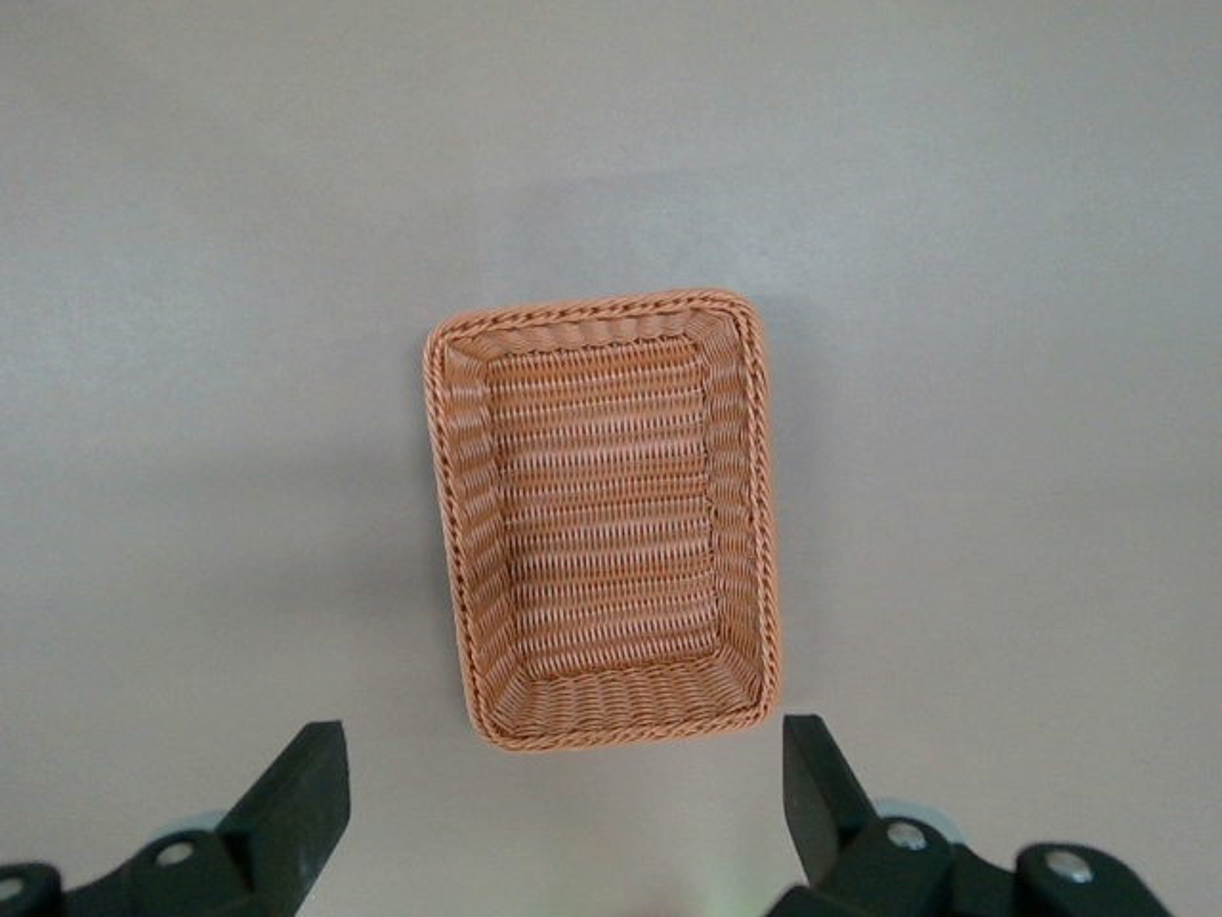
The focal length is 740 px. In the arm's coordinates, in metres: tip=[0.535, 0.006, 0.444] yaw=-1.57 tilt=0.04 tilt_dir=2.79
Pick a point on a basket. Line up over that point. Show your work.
Basket: at (608, 516)
Going straight down, the gripper lands at: (604, 450)
Error right in the image ~ 0.002 m
Error up in the image ~ -0.055 m
Image right, in the arm's axes = (cos(yaw), sin(yaw)) = (cos(-1.57), sin(-1.57)) = (0.001, -1.000)
Image up, in the arm's axes = (-sin(yaw), cos(yaw)) = (1.000, 0.001)
Move = error right * image right + error up * image up = 0.002 * (0.001, -1.000) + (-0.055) * (1.000, 0.001) = (-0.055, -0.002) m
Goal = tip + move = (0.535, 0.006) + (-0.055, -0.002) = (0.480, 0.004) m
Length of the move = sqrt((-0.055)**2 + (-0.002)**2) = 0.055 m
Lined up to begin with (within 0.02 m)? 0.055 >= 0.02, so no
